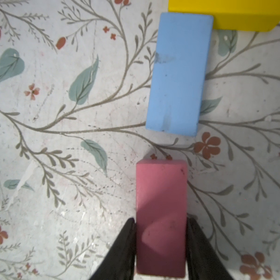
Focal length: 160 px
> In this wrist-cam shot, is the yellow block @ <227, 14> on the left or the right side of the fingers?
right
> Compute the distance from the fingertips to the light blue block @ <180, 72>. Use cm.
about 8.4 cm
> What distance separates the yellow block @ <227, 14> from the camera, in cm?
about 8.3 cm
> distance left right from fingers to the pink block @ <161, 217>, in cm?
left by 0.1 cm
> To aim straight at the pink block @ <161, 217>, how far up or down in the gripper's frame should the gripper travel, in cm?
up by 1.2 cm
